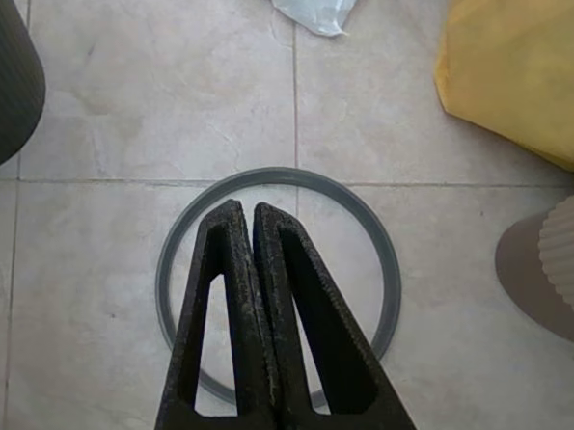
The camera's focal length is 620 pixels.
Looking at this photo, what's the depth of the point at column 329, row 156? I'd say 69.8 cm.
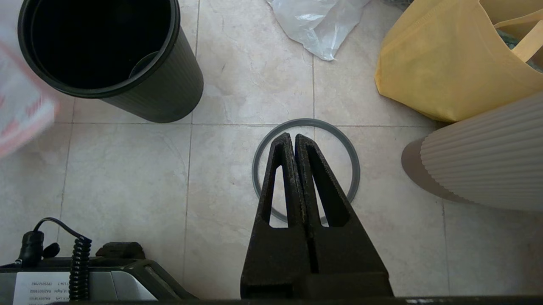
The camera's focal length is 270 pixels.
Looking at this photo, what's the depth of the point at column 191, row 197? I'd say 65.7 cm.
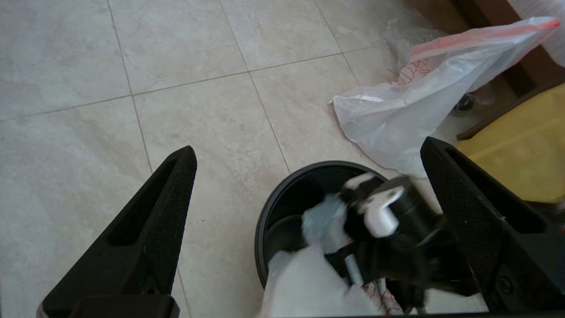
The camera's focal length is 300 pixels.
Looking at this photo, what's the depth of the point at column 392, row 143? I'd say 72.2 cm.
